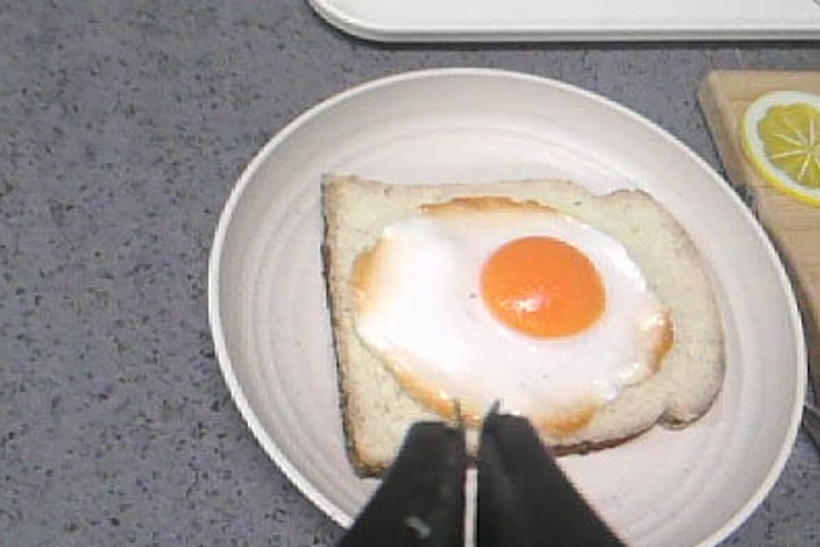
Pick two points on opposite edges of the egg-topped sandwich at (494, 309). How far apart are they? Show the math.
Actual size ~ 13.5 cm
Opposite edges: (333, 327), (711, 285)
Size in the image = sqrt((711 - 333)**2 + (327 - 285)**2) = 380 px
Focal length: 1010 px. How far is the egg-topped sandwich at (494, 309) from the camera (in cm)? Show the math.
Depth = focal length * actual size / size in the image = 1010 * 13.5 / 380 = 35.9 cm
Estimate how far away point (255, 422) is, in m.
0.288
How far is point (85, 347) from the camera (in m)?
0.318
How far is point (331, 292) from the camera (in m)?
0.329
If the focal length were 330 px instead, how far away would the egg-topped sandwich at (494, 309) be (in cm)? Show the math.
Depth = focal length * actual size / size in the image = 330 * 13.5 / 380 = 11.7 cm
